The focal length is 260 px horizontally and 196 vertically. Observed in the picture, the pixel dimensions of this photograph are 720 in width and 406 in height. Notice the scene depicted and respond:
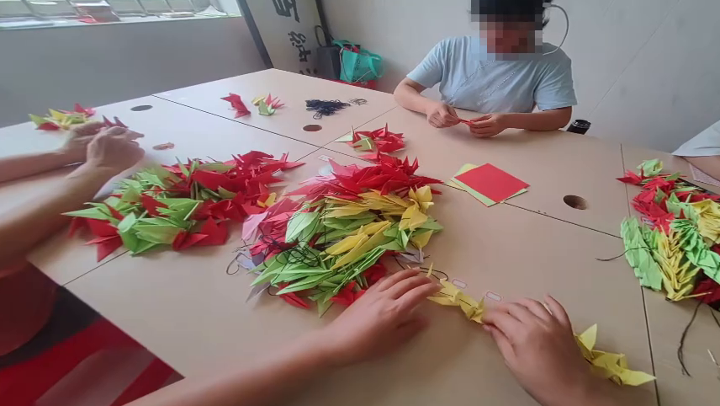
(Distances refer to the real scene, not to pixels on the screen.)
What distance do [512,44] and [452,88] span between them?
0.23m

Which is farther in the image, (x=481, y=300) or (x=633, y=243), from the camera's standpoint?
(x=633, y=243)

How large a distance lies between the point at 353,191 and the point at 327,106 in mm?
627

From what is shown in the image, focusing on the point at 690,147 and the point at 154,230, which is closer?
the point at 154,230

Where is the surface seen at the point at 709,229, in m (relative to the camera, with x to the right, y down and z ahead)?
(0.595, 0.063, 0.358)

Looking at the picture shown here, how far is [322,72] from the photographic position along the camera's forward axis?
6.275ft

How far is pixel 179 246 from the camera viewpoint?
0.48 m

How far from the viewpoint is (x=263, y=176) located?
56.8 cm

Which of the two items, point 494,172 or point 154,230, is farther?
point 494,172

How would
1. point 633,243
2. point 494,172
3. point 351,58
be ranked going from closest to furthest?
1. point 633,243
2. point 494,172
3. point 351,58

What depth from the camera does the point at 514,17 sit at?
0.60 meters

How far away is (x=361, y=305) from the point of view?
322 mm

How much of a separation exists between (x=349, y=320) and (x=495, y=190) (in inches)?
16.86

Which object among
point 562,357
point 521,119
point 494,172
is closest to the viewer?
point 562,357

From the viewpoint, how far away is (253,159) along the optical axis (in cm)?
63.2

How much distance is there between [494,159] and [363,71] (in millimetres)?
1613

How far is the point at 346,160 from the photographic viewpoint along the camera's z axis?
648mm

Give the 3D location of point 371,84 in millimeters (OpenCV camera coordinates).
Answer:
(91, -1192, 1951)

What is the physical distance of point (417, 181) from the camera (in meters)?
0.50

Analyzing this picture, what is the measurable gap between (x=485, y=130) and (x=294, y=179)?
522 mm

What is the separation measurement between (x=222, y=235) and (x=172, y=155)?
367 millimetres

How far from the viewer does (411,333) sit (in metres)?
0.34

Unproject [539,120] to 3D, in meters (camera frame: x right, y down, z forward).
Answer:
(0.533, -0.323, 0.688)
